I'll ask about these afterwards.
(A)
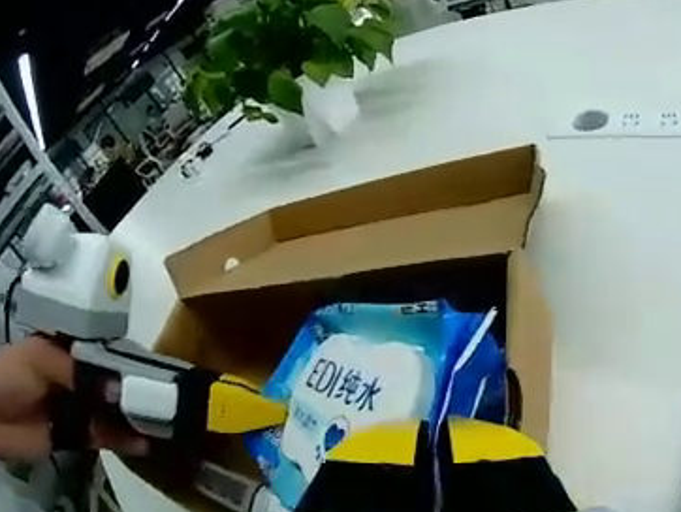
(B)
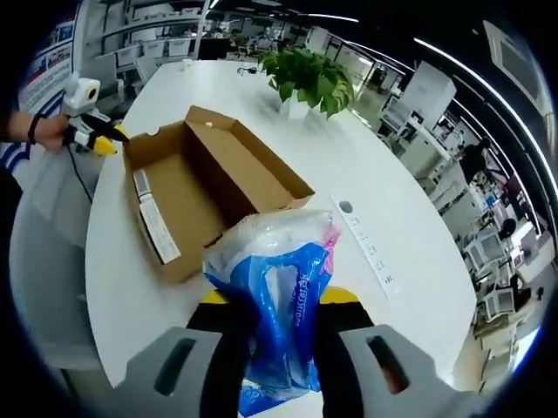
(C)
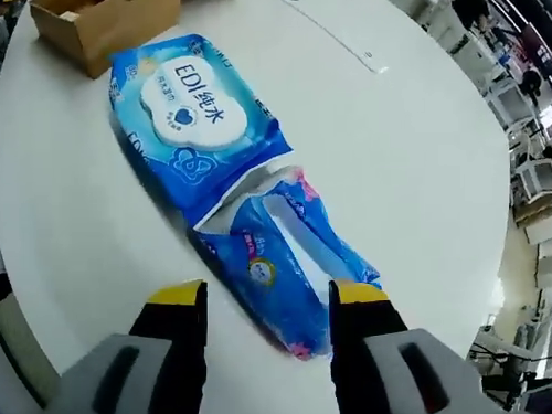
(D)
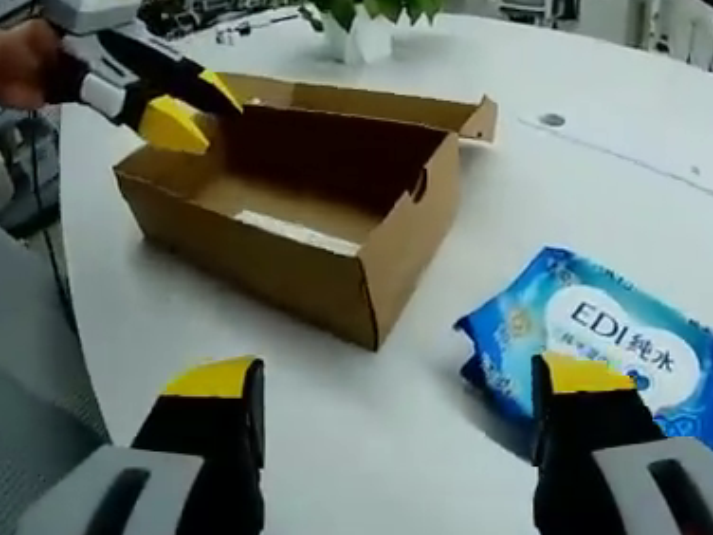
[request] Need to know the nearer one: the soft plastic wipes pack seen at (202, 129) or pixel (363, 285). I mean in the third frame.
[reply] Pixel (363, 285) is nearer.
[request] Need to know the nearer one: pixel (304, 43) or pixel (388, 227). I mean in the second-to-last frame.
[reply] Pixel (388, 227) sits closer.
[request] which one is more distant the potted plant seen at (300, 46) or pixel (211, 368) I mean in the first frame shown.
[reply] I think the potted plant seen at (300, 46).
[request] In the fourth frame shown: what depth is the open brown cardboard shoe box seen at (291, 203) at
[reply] I'd estimate 15.9 in.
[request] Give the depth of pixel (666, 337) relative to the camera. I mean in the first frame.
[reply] Approximately 6.6 in.
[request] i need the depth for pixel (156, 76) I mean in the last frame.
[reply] Roughly 10.1 in from the viewpoint.
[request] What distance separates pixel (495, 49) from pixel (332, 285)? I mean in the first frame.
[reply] Looks like 23.4 in.
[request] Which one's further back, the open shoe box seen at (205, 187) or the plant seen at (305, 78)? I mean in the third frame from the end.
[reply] The plant is further away.
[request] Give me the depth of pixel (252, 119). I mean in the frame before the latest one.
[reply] About 7.1 in.
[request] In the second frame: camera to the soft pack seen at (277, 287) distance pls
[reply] About 3.1 in from the camera.
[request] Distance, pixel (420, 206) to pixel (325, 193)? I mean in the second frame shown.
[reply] Straight line: 18.7 in.
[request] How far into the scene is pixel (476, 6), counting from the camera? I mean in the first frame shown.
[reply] Its depth is about 105.0 in.
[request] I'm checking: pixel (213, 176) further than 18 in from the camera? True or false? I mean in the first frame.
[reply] True
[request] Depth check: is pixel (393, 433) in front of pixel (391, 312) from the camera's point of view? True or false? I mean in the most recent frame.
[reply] True
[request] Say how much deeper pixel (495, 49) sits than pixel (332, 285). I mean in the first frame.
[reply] That's about 14.1 in.
